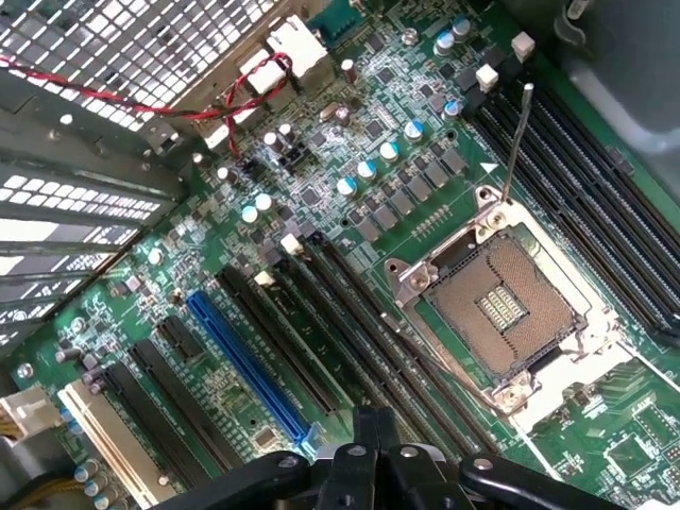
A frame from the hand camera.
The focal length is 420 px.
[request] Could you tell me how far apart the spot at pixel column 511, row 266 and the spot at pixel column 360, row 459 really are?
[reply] The spot at pixel column 511, row 266 and the spot at pixel column 360, row 459 sit about 138 millimeters from each other.
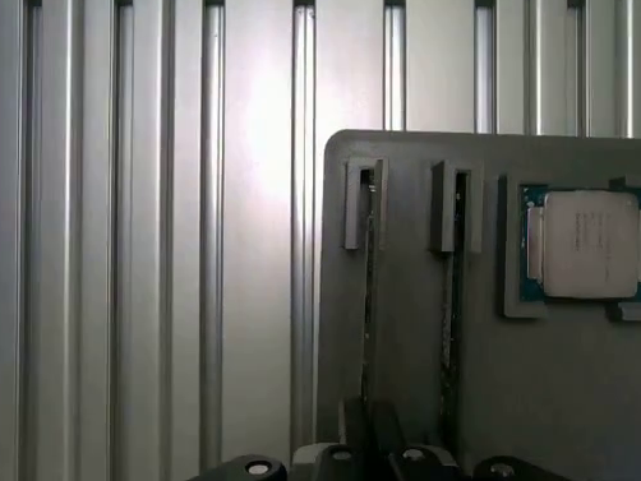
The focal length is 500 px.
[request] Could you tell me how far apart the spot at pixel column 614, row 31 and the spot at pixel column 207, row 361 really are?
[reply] The spot at pixel column 614, row 31 and the spot at pixel column 207, row 361 sit about 232 millimeters from each other.
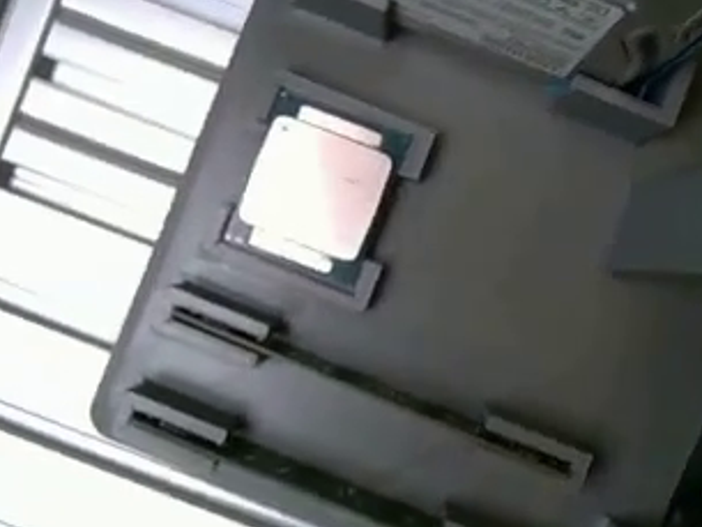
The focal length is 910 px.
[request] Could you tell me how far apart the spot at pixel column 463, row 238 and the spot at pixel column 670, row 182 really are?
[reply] The spot at pixel column 463, row 238 and the spot at pixel column 670, row 182 sit about 77 millimeters from each other.
